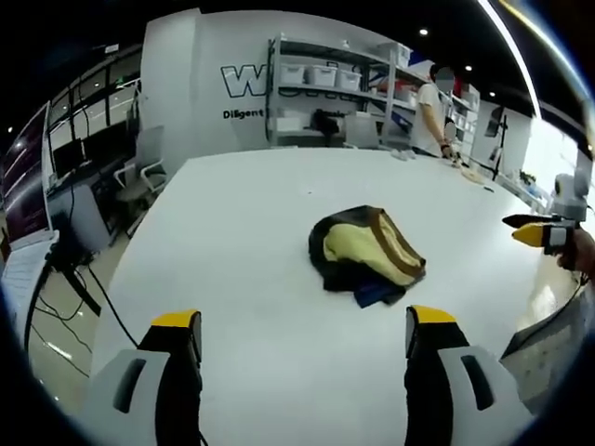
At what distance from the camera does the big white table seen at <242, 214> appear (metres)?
Depth: 0.448 m.

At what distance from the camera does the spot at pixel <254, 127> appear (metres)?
Depth: 2.358 m.

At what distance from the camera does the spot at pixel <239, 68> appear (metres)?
Depth: 1.851 m.

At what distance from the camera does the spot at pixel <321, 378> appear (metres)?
Depth: 0.168 m.

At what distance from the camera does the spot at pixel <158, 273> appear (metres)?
Depth: 0.273 m.

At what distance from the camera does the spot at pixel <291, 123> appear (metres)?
Depth: 1.958 m.

